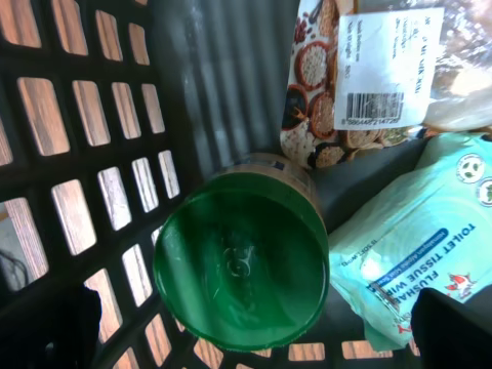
Give me the depth of the teal pouch @ (438,236). Report lengths in cm. Return JSON. Answer: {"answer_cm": 15.9}
The teal pouch @ (438,236) sideways from the fingers: how far (cm)? Return JSON. Positive means left. Answer: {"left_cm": -9.0}
